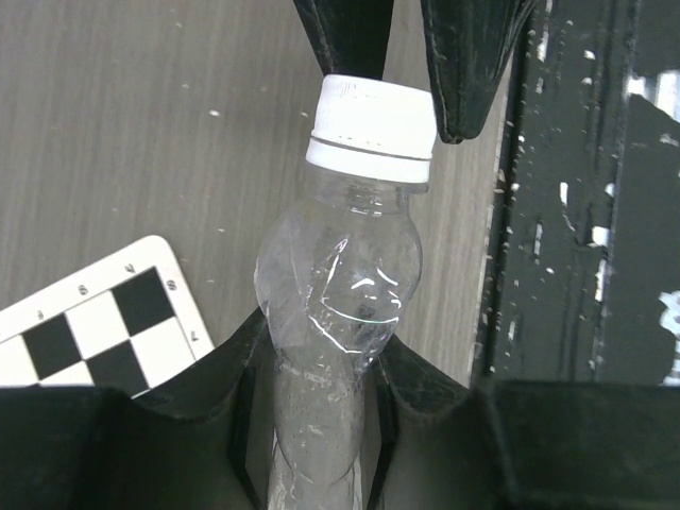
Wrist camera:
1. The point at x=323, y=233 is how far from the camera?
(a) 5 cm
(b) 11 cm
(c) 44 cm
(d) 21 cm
(b) 11 cm
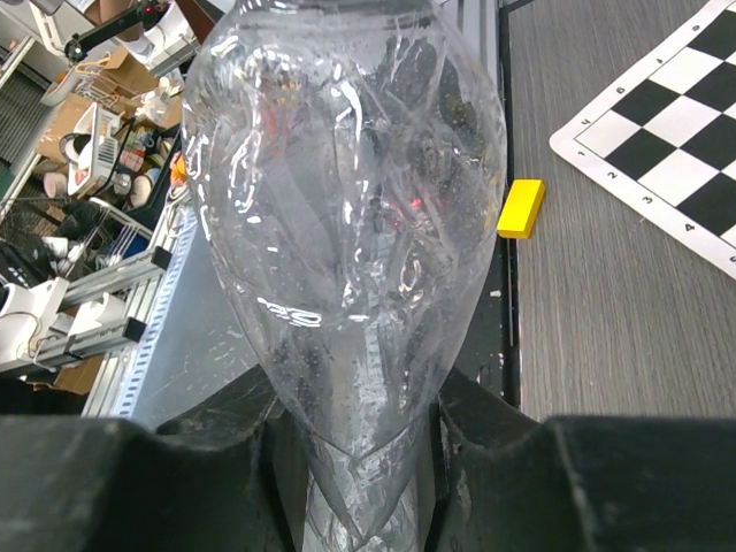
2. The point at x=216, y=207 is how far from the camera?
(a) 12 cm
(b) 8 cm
(b) 8 cm
